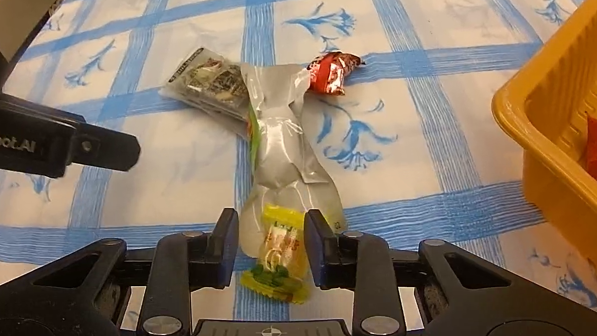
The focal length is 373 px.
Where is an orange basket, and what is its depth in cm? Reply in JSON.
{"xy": [571, 63], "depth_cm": 15.4}
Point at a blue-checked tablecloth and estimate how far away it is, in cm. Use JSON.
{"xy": [421, 24], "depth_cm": 27.3}
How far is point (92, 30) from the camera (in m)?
0.365
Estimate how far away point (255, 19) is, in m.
0.313
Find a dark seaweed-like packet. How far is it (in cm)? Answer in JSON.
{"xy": [212, 84], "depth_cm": 23.6}
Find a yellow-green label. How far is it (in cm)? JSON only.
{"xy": [284, 261], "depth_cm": 13.1}
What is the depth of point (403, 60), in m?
0.250
